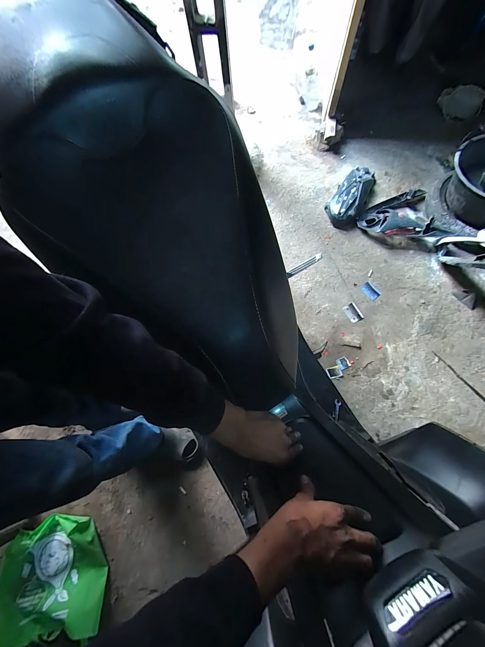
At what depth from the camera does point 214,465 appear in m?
0.74

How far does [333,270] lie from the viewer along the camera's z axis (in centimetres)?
122.4

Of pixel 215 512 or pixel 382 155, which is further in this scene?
pixel 382 155

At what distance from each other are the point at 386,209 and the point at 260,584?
60.25 inches

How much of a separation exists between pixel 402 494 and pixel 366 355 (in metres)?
0.78

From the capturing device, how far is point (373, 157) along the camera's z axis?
142.7 cm

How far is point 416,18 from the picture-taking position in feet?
4.83

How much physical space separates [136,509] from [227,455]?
52.1cm

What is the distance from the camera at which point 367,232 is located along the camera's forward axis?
1.27 m

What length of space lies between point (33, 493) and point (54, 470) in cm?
4.7

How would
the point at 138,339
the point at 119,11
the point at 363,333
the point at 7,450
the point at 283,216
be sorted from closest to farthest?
the point at 138,339
the point at 119,11
the point at 7,450
the point at 363,333
the point at 283,216

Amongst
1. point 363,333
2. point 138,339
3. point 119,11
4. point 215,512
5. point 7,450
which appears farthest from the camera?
point 363,333

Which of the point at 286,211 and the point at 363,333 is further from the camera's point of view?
the point at 286,211

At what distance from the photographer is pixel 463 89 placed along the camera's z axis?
142.4cm

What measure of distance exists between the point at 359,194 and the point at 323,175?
0.882ft

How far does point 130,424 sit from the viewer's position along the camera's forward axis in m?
0.83

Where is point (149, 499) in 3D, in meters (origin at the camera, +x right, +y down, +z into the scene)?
(-0.358, 0.681, 0.956)

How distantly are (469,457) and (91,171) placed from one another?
2.558 feet

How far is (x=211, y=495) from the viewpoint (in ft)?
3.13

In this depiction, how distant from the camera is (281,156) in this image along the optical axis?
152.4 cm

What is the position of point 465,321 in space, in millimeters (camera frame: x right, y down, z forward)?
(997, -10, 1103)

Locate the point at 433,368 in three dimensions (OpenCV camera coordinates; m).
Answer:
(0.810, 0.190, 1.047)
